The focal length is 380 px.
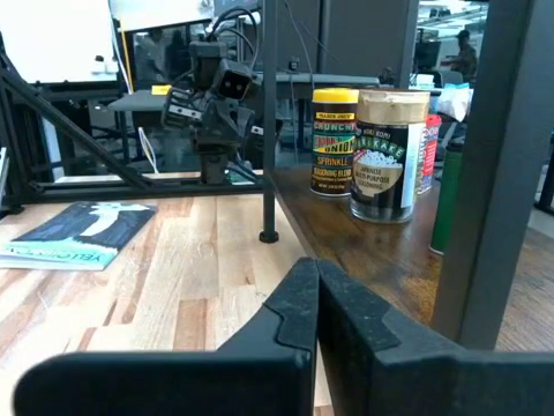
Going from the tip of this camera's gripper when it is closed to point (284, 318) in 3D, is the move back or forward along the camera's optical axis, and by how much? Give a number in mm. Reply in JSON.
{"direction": "back", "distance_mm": 40}

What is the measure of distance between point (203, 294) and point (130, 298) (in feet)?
0.263

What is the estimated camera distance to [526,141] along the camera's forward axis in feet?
0.440

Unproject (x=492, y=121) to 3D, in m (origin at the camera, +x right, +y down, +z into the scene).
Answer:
(0.079, -0.032, 0.137)

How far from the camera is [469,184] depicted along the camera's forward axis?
0.151 m

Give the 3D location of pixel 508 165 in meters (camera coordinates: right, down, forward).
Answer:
(0.086, -0.016, 0.137)

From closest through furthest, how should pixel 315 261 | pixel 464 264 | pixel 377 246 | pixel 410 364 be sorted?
1. pixel 410 364
2. pixel 315 261
3. pixel 464 264
4. pixel 377 246

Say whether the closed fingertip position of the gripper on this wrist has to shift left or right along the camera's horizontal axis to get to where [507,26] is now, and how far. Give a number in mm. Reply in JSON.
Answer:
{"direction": "right", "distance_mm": 66}

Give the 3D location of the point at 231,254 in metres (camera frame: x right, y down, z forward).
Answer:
(-0.062, 0.065, 0.517)

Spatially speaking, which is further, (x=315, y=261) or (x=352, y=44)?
(x=352, y=44)

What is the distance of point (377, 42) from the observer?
159.6 centimetres

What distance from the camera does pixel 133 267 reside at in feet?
1.591

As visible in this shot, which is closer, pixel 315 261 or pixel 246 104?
pixel 315 261

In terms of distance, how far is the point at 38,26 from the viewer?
250.4 cm

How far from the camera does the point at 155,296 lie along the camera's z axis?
16.66 inches

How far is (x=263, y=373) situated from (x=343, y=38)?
1.687 m

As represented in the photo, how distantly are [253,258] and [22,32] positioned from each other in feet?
9.292

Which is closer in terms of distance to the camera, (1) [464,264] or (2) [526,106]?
(2) [526,106]

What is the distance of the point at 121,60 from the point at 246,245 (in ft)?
8.883

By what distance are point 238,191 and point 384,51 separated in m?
1.208

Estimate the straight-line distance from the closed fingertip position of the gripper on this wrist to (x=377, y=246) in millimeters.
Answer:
197

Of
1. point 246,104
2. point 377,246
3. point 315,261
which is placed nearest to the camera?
point 315,261

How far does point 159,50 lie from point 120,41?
0.967ft

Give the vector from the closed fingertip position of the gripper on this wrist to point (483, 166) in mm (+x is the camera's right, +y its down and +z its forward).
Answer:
(67, -35, 34)

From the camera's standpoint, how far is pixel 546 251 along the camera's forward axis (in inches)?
11.41

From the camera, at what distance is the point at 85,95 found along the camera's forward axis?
9.198ft

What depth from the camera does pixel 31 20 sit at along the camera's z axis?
247.7 centimetres
